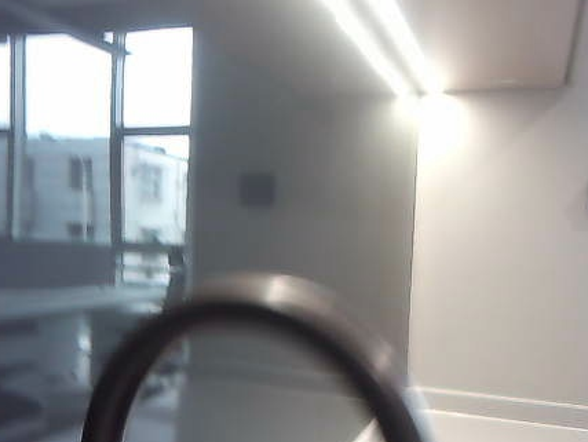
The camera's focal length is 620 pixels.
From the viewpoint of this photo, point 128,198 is 19.4 inches away.
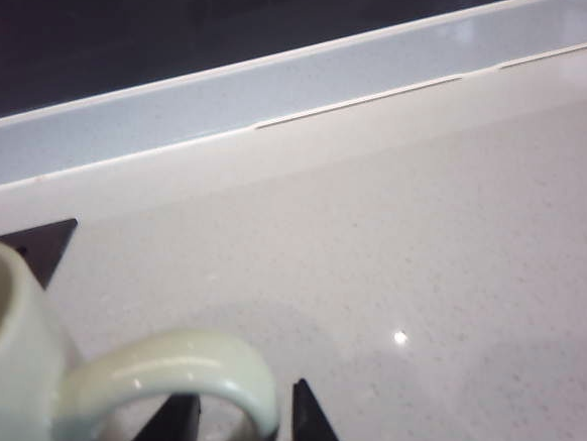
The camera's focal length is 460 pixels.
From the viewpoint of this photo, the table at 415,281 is 7.8 inches away.
